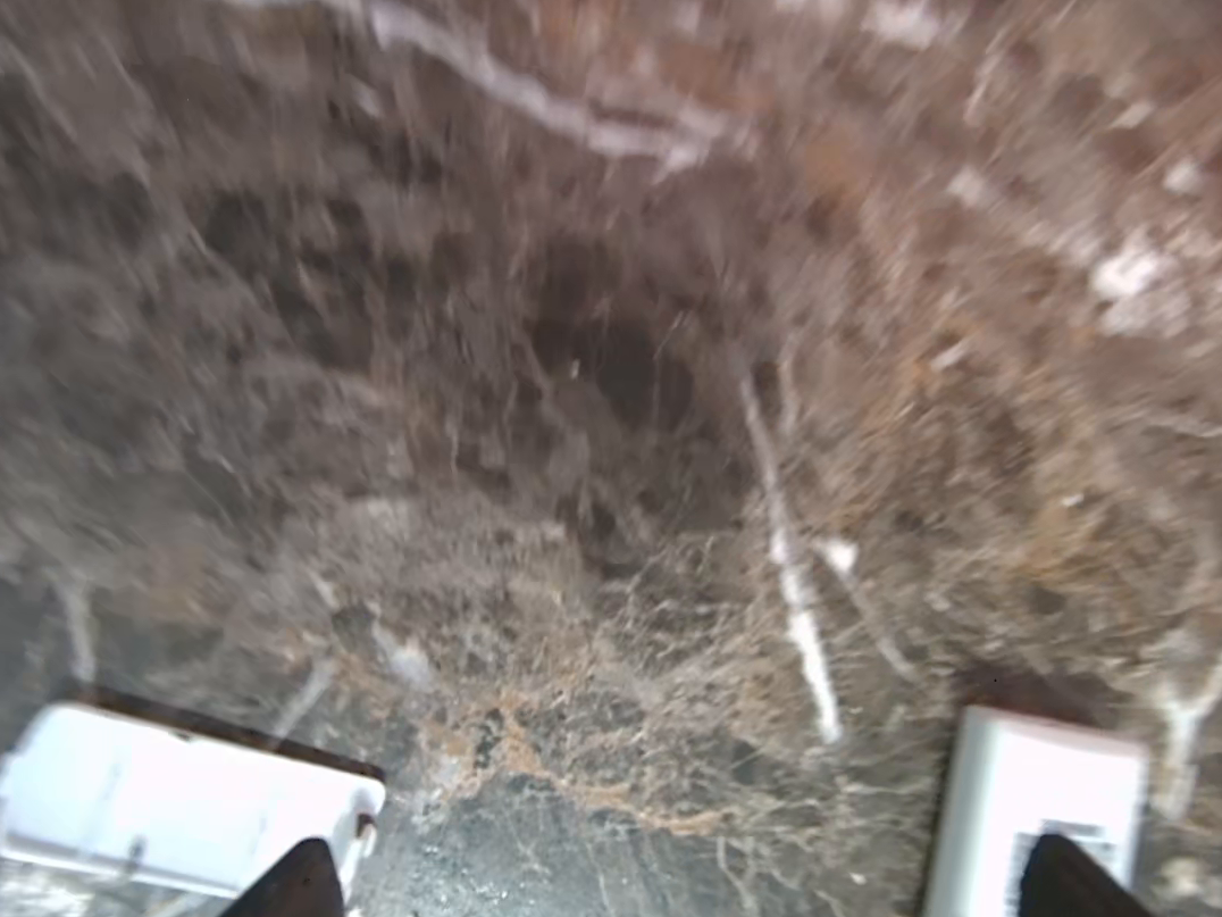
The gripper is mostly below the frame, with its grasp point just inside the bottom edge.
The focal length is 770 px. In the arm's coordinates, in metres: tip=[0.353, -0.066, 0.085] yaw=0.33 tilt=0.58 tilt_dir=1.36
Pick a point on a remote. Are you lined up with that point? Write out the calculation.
Remote: at (985, 915)
Where the gripper would land: (552, 703)
Offset right in the picture ~ 0.098 m
Offset up in the picture ~ -0.050 m
Picture right, in the arm's axes = (cos(yaw), sin(yaw)) = (cos(0.33), sin(0.33)) = (0.946, 0.324)
Picture up, in the arm's axes = (-sin(yaw), cos(yaw)) = (-0.324, 0.946)
Move = offset right * picture right + offset up * picture up = 0.098 * (0.946, 0.324) + (-0.050) * (-0.324, 0.946) = (0.109, -0.016) m
Goal = tip + move = (0.353, -0.066) + (0.109, -0.016) = (0.462, -0.082) m
Distance to move = sqrt(0.109**2 + (-0.016)**2) = 0.110 m
Lined up (within 0.02 m)? 0.110 >= 0.02, so no
